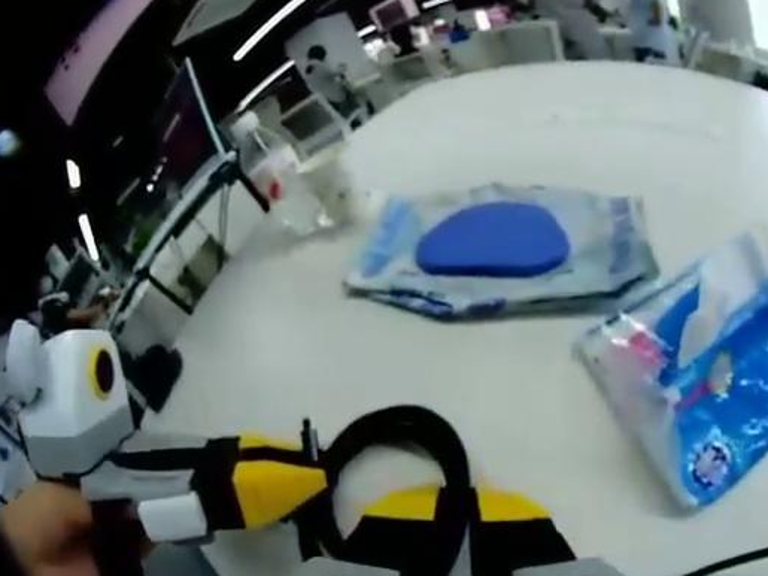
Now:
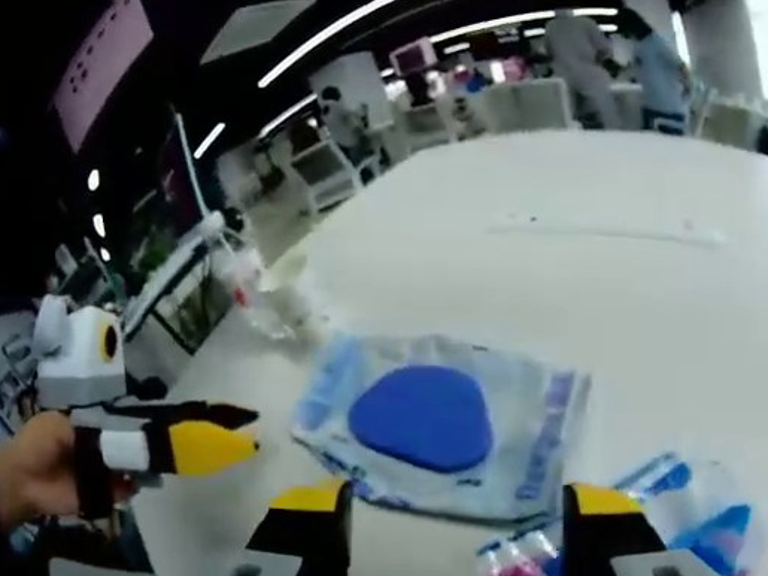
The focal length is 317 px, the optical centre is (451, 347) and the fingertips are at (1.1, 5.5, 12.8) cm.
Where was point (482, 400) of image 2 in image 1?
[551, 218]
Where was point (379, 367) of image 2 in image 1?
[438, 214]
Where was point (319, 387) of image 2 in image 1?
[377, 239]
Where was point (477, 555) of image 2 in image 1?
[588, 335]
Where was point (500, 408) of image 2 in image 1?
[569, 222]
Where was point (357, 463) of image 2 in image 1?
[431, 289]
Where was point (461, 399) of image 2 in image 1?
[530, 220]
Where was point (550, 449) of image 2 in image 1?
[629, 234]
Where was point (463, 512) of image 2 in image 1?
[561, 294]
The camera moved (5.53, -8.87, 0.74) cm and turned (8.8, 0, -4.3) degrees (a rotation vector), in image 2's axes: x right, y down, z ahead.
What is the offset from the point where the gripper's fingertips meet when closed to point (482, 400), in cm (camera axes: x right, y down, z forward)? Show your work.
In image 1: (551, 218)
Lens distortion: too large to triangulate
Estimated depth ≈ 20.4 cm
Right of the camera = (x − centre x) × depth / focal length = (482 − 451) × 20.4 / 317 = 2.0 cm
Down from the camera = (y − centre y) × depth / focal length = (400 − 347) × 20.4 / 317 = 3.4 cm
Offset = (right, down, depth) − fingertips = (2.0, 3.4, 20.4) − (1.1, 5.5, 12.8) = (0.9, -2.1, 7.6) cm
Would closing now pinch that exact spot? no
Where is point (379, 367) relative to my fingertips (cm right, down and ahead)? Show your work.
In image 1: (438, 214)
Lens distortion: too large to triangulate
Estimated depth ≈ 25.6 cm
Right of the camera = (x − centre x) × depth / focal length = (379 − 451) × 25.6 / 317 = -5.8 cm
Down from the camera = (y − centre y) × depth / focal length = (367 − 347) × 25.6 / 317 = 1.6 cm
Offset = (right, down, depth) − fingertips = (-5.8, 1.6, 25.6) − (1.1, 5.5, 12.8) = (-6.9, -3.9, 12.8) cm
Would closing now pinch that exact spot? no
